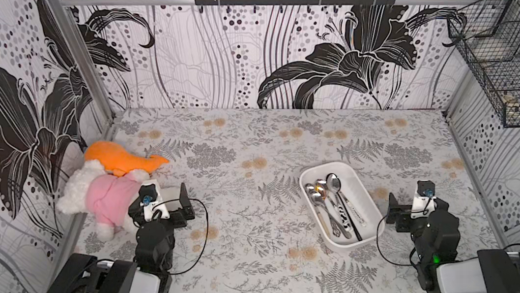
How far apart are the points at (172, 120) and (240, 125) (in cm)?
23.3
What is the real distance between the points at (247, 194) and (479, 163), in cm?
73.0
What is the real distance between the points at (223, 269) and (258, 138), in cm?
44.2
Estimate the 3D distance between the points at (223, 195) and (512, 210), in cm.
79.4
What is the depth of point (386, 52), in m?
1.098
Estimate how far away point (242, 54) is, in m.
1.103
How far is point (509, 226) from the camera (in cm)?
99.2
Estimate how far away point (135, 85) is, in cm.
119.1
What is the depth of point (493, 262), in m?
0.499
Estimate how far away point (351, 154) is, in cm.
112.9
